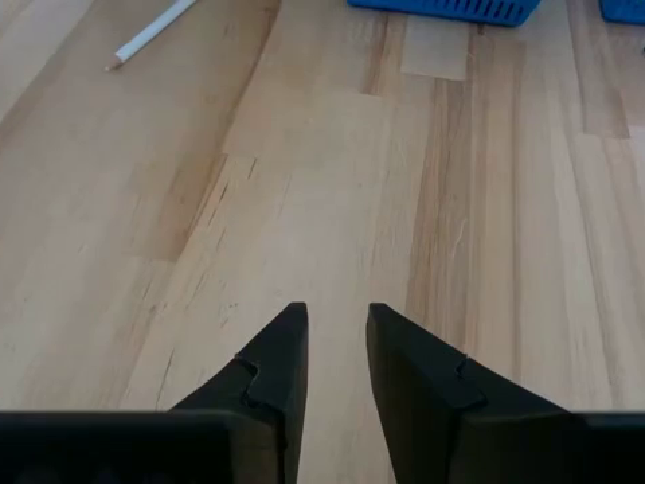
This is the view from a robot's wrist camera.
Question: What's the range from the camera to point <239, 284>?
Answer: Point <239, 284> appears at a camera distance of 20.5 cm.

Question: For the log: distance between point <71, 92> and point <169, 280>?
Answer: The actual distance between point <71, 92> and point <169, 280> is close to 15.4 cm.

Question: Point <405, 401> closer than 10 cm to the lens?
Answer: Yes

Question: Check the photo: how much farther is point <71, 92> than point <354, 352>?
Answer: From the camera, point <71, 92> is more distant than point <354, 352> by 7.5 cm.

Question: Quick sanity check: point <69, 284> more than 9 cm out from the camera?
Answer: Yes

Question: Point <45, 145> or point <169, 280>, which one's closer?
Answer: Of point <169, 280> and point <45, 145>, nearest the camera position is point <169, 280>.

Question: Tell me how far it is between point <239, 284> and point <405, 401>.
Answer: The segment joining point <239, 284> and point <405, 401> has a length of 13.4 cm.

